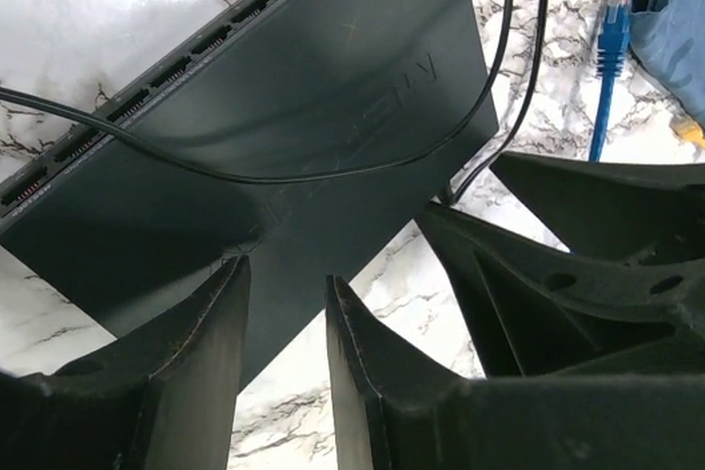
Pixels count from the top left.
<question>By how much, and which way, is the yellow plug off to the side of the gripper (inches)? Roughly is fine. Write numbers in words.</question>
<answer>Twelve inches right</answer>
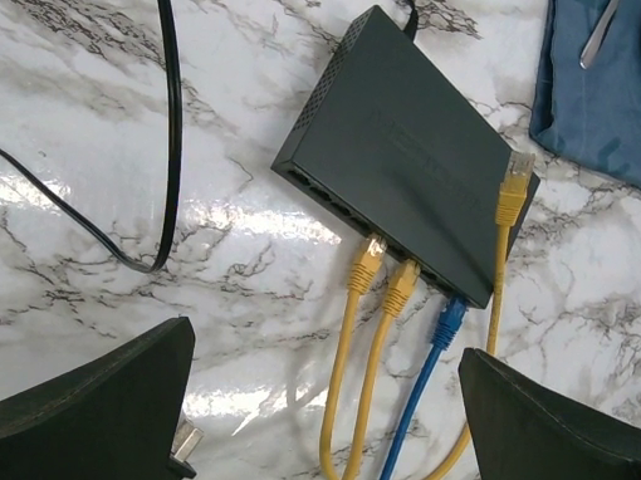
<question>By how much, and which way, is the yellow plug at [519, 169] off to the side of the gripper (inches)? Roughly is fine. Write numbers in words.</question>
<answer>Four inches right</answer>
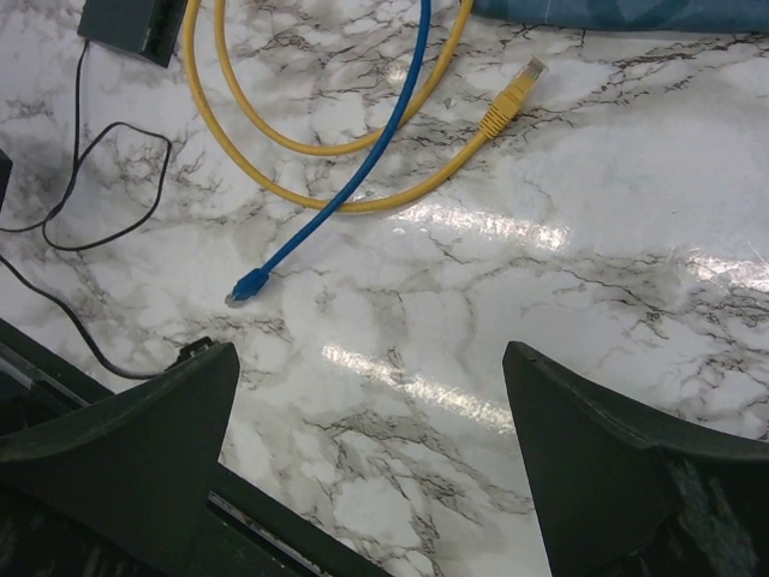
<question>By how much, and which way, is the yellow plug off to the side of the gripper (inches)? Roughly is fine. Write numbers in words.</question>
<answer>Three inches right</answer>
